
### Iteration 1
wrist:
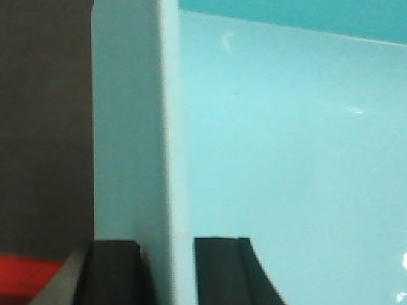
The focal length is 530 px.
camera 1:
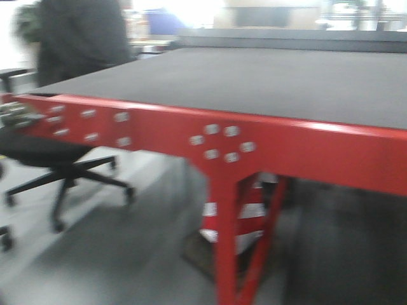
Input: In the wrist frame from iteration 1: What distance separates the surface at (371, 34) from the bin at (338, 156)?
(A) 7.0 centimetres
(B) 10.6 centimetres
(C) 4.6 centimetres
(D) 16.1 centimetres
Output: A

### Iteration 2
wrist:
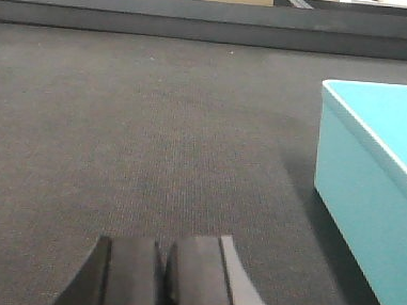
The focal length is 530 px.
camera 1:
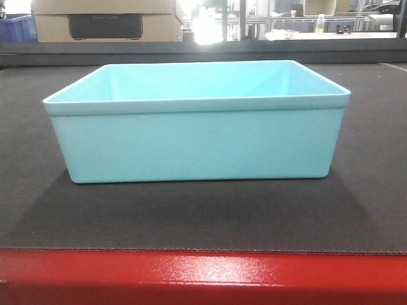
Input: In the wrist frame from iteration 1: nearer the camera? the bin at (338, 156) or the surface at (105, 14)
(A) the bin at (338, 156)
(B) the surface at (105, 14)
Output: B
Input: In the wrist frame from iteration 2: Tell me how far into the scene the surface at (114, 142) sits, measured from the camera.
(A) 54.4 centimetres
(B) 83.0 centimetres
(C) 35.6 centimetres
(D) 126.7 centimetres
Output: A
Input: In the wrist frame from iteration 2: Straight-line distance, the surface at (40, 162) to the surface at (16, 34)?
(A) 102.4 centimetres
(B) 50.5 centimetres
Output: B
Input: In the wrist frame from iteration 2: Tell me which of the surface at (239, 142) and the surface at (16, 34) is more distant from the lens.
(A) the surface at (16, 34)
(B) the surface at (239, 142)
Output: A
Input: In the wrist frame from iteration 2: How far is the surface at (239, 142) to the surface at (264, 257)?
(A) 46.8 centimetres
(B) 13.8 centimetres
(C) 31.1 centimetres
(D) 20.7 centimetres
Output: D
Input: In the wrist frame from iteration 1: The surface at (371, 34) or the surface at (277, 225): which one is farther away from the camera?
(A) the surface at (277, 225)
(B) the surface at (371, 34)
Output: B
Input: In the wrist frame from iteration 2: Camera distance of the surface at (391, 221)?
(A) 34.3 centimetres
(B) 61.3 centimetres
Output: A
